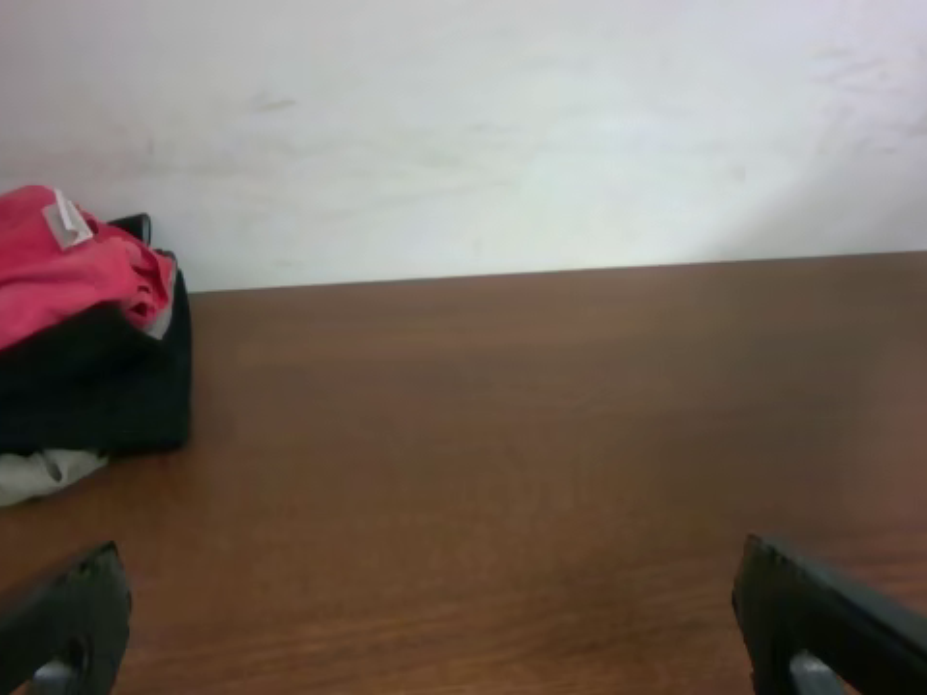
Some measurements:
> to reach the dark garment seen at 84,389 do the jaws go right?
No.
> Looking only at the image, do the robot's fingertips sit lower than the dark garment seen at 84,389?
Yes.
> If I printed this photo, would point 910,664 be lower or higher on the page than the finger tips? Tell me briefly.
In the photo, point 910,664 appears lower than the finger tips.
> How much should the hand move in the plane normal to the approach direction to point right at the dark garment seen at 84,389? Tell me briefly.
It's 215 millimetres left and 117 millimetres down.
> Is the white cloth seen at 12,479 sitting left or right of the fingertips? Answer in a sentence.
To reach the white cloth seen at 12,479, the hand has to go left.
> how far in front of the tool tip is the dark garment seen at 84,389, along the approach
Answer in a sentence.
Along where the gripper points, the separation between its tips and the dark garment seen at 84,389 is 259 millimetres.
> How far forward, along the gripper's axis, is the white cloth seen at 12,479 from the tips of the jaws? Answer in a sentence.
Depth-wise, along the approach, the white cloth seen at 12,479 lies in front of the fingers by 200 millimetres.
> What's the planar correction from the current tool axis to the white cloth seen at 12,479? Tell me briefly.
Shift 230 millimetres left and 140 millimetres down.
